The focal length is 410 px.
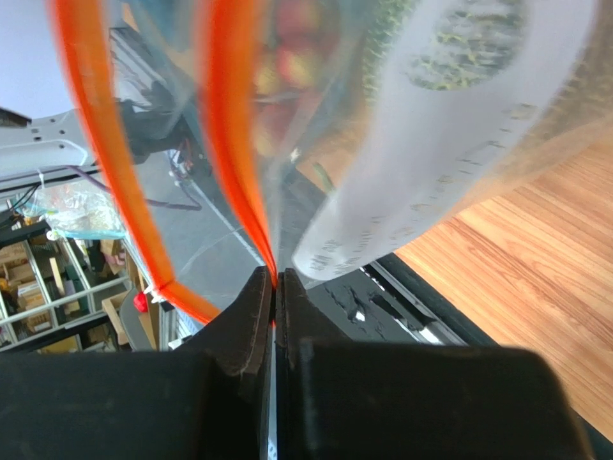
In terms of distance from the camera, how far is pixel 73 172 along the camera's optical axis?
88.4cm

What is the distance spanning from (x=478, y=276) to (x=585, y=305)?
0.229ft

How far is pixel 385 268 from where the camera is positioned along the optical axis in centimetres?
40.4

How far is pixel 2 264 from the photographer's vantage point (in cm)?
396.1

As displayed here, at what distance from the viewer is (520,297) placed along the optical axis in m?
0.305

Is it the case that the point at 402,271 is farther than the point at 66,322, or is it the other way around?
the point at 66,322

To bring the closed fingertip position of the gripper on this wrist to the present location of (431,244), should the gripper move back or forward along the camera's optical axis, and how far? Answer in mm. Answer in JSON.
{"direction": "forward", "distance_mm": 201}

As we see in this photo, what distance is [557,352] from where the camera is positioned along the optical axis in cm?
29.7

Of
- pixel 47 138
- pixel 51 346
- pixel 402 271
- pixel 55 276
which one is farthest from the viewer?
pixel 55 276

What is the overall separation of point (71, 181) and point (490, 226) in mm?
905

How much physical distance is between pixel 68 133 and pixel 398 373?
0.557 meters

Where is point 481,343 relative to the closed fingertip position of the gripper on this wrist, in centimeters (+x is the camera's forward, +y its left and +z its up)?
(19.5, -15.4, -7.5)

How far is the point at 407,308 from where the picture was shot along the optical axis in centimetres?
39.3

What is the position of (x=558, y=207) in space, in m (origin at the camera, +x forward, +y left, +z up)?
(0.269, -0.157, 0.014)

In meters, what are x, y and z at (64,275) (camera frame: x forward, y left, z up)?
(4.048, 2.506, -0.472)

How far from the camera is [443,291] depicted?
1.162 feet

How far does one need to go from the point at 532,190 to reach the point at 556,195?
0.014 metres

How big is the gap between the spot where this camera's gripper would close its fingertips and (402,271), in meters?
0.260

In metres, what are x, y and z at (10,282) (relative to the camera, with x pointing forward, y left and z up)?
(3.943, 3.023, -0.532)

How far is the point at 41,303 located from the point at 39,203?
12.566 ft

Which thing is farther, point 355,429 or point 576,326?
point 576,326

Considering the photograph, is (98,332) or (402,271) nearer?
(402,271)

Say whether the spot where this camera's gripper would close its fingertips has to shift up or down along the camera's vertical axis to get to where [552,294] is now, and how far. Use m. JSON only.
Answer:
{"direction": "down", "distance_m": 0.026}

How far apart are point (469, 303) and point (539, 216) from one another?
9.2cm

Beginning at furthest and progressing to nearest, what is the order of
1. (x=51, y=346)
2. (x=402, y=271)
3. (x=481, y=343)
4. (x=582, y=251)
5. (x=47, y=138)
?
(x=51, y=346) > (x=47, y=138) > (x=402, y=271) > (x=481, y=343) > (x=582, y=251)

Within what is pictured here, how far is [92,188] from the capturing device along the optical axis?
992mm

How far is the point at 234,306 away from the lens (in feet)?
0.337
